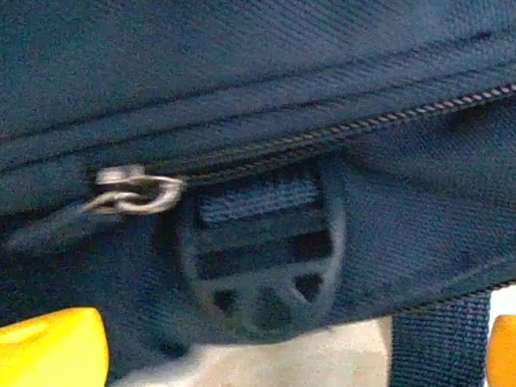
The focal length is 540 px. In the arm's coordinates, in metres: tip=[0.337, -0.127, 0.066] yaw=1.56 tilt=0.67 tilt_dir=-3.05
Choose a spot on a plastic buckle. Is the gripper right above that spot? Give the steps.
Plastic buckle: at (260, 257)
Spot straight below the gripper: (301, 334)
Gap right in the picture ≈ -0.007 m
Gap up in the picture ≈ 0.015 m
Picture right, in the arm's axes = (cos(yaw), sin(yaw)) = (cos(1.56), sin(1.56)) = (0.011, 1.000)
Picture up, in the arm's axes = (-sin(yaw), cos(yaw)) = (-1.000, 0.011)
Move = gap right × picture right + gap up × picture up = -0.007 × (0.011, 1.000) + 0.015 × (-1.000, 0.011) = (-0.015, -0.007) m
New position = tip + move = (0.337, -0.127) + (-0.015, -0.007) = (0.322, -0.134) m
Length of the move = √((-0.015)² + (-0.007)²) = 0.017 m
Lined up (within 0.02 m)? 0.017 < 0.02, so yes
